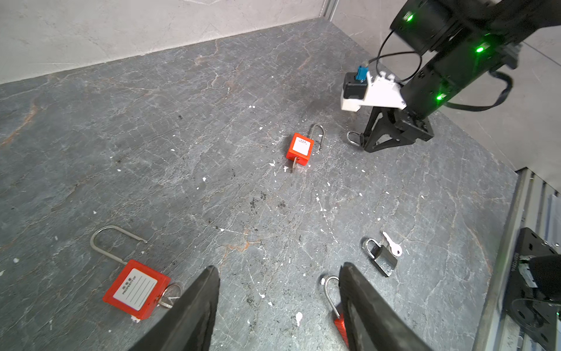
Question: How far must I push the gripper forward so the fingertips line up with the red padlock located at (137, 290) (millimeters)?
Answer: About 68 millimeters, forward only.

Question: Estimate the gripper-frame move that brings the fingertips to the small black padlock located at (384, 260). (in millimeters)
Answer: It's 158 millimeters to the right, 159 millimeters down and 139 millimeters forward.

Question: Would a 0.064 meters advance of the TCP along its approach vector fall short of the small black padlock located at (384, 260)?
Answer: yes

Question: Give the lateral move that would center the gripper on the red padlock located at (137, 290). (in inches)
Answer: Should be 5.7 inches to the left.

